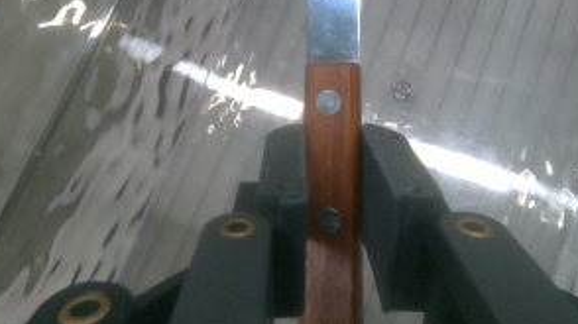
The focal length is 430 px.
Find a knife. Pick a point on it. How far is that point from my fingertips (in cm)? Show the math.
Where the fingertips would meet: at (328, 154), depth ≈ 11.2 cm
Knife: at (331, 321), depth ≈ 8.5 cm
Ahead = object depth − fingertip depth = 8.5 − 11.2 = -2.7 cm
Right of the fingertips ≈ -0.1 cm
Down from the fingertips ≈ 3.2 cm
Total distance = √(ahead² + right² + down²) = √((-2.7)² + (-0.1)² + 3.2²) = 4.2 cm
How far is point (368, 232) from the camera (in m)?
0.083
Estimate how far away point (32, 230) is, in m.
0.102
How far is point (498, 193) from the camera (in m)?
0.159
